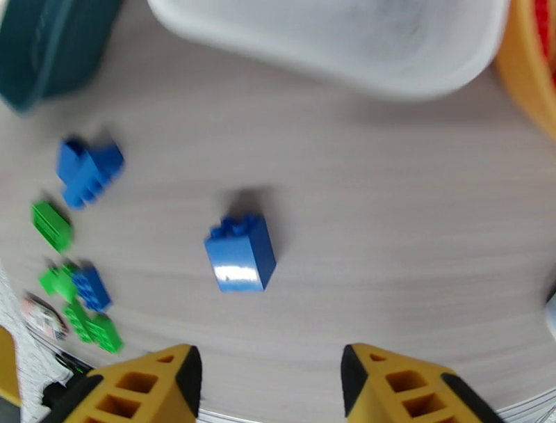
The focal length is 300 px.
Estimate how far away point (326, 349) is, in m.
0.225
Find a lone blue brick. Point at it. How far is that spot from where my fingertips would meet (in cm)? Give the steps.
Where the fingertips would meet: at (281, 360), depth ≈ 9.0 cm
Lone blue brick: at (241, 253), depth ≈ 17.0 cm
Ahead = object depth - fingertip depth = 17.0 - 9.0 = 8.0 cm
Right of the fingertips ≈ -2.2 cm
Down from the fingertips ≈ -2.7 cm
Straight-line distance = √(ahead² + right² + down²) = √(8.0² + (-2.2)² + (-2.7)²) = 8.7 cm
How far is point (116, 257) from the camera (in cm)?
25.3
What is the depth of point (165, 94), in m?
0.179
